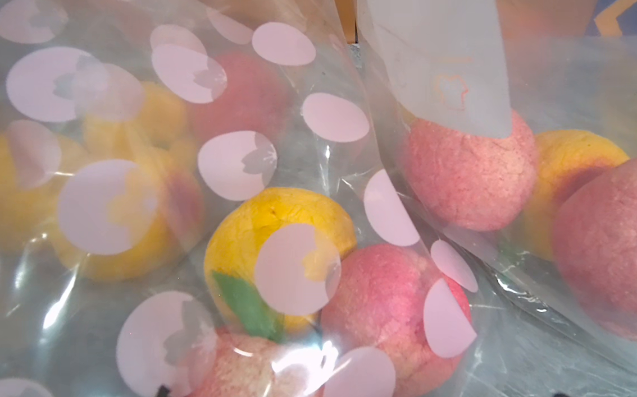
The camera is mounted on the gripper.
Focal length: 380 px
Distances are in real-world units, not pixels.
[INFO] straight-line distance the point at 105,205 to the point at 3,86: 5.2cm
[INFO] straight-line distance the point at 454,153 to the point at 496,91: 7.1cm
[INFO] straight-line distance the point at 147,276 to the point at 586,261: 14.6cm
[INFO] depth reading for the point at 176,295: 11.0cm
[INFO] the point at 586,261 camera distance: 12.7cm
[INFO] distant one of the point at 496,91, the point at 147,276: the point at 147,276
